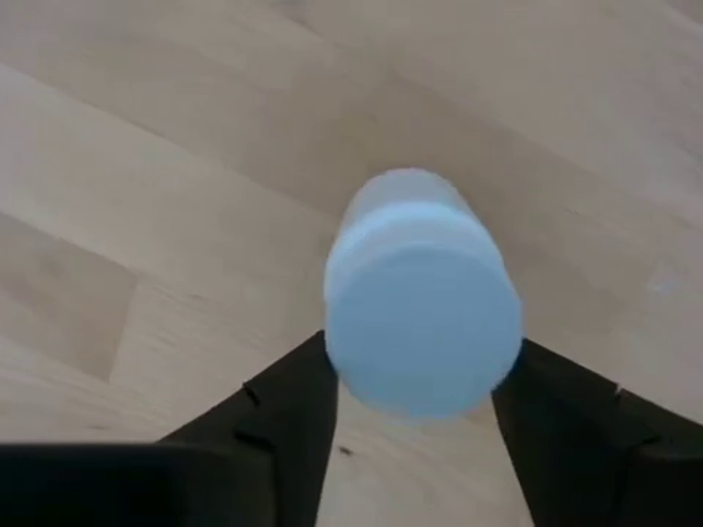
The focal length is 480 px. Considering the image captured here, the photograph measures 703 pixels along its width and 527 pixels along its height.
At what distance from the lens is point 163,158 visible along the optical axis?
0.517 ft

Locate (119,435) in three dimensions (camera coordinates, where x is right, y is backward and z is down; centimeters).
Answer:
(-9.4, -19.3, 7.0)

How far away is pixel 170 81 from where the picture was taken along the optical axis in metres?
0.150

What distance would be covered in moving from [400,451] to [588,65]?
15.0 centimetres

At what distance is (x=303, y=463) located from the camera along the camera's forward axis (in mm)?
73

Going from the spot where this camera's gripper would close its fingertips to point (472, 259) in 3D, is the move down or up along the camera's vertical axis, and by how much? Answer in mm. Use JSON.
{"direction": "up", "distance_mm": 20}

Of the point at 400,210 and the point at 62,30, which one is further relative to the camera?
the point at 62,30

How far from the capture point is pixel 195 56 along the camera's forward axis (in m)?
0.147

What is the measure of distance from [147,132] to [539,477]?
147mm

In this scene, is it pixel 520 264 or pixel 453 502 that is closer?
pixel 520 264

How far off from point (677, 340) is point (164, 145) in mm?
188

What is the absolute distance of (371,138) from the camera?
151 millimetres

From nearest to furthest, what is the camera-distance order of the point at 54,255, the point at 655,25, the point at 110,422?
the point at 655,25, the point at 54,255, the point at 110,422

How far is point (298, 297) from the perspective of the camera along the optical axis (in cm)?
16.9

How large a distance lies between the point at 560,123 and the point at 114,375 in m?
0.183

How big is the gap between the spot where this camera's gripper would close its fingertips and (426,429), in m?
0.087

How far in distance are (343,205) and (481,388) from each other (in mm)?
85

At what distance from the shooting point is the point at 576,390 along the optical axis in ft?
0.235

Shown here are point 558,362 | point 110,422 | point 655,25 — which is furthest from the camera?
point 110,422

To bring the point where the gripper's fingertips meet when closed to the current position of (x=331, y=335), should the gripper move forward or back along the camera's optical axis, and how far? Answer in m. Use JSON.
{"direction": "back", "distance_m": 0.019}

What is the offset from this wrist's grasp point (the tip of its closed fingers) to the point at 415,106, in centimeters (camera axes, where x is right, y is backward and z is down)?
(0.6, -3.8, -6.8)

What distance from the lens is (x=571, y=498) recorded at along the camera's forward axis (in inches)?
2.73

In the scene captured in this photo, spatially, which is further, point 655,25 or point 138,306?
point 138,306

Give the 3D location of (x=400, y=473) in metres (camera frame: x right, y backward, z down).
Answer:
(0.020, -0.188, 0.084)

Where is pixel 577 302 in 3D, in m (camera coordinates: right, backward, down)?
(0.078, -0.162, 0.013)

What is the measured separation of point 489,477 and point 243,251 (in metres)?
0.130

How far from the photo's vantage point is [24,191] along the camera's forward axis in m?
0.164
